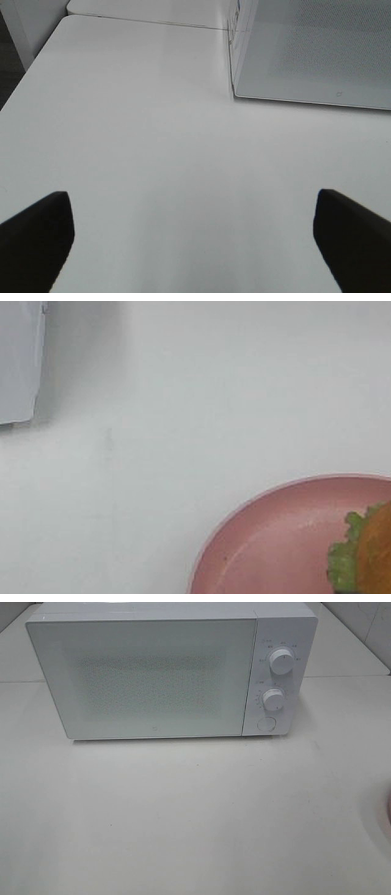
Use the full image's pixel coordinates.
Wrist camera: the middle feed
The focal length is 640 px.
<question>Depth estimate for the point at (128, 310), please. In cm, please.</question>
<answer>63.6 centimeters</answer>
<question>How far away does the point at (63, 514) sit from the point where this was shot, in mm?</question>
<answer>461 millimeters</answer>
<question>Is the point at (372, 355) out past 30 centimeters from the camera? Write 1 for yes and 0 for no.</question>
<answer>1</answer>
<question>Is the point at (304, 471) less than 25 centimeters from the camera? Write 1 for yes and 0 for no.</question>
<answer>0</answer>
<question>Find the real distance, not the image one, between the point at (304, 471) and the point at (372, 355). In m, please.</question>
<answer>0.146 meters</answer>
